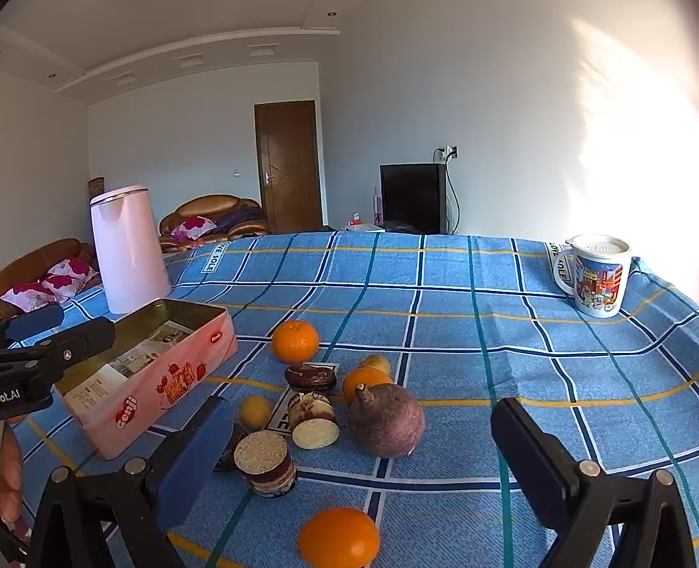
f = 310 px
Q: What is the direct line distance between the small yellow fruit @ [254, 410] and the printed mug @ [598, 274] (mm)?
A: 414 millimetres
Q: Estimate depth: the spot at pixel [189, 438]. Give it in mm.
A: 72 millimetres
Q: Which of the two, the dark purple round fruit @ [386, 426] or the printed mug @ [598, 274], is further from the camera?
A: The printed mug
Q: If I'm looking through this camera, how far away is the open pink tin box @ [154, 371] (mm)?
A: 221 millimetres
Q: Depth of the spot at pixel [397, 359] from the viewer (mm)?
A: 288 millimetres
